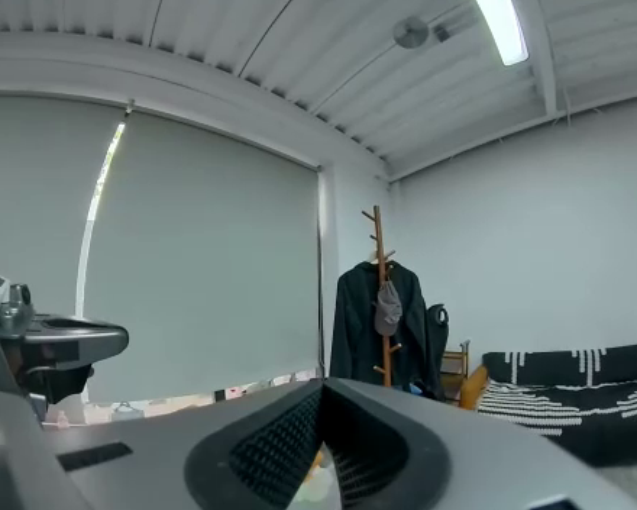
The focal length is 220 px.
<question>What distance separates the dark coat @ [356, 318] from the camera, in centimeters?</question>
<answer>115.4 cm</answer>
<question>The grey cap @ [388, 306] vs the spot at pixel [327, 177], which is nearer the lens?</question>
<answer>The grey cap @ [388, 306]</answer>
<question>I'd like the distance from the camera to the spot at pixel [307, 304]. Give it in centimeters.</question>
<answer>208.6 cm</answer>
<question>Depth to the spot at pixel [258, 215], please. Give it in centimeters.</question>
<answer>193.3 cm</answer>
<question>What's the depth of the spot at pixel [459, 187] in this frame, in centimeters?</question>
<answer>231.7 cm</answer>
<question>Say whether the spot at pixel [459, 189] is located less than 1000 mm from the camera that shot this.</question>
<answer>No</answer>
